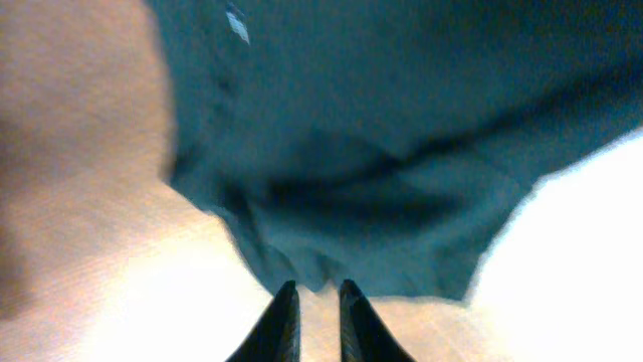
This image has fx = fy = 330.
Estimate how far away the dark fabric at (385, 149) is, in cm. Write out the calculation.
True size ≈ 23.3 cm
Edge pixels: (176, 149), (595, 149)
Apparent size = 595 - 176 = 419 px
Distance from the camera = focal length × true size / apparent size = 330 × 23.3 / 419 = 18.4 cm
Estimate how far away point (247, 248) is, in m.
0.190
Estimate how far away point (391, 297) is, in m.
0.198
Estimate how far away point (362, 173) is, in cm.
18.2
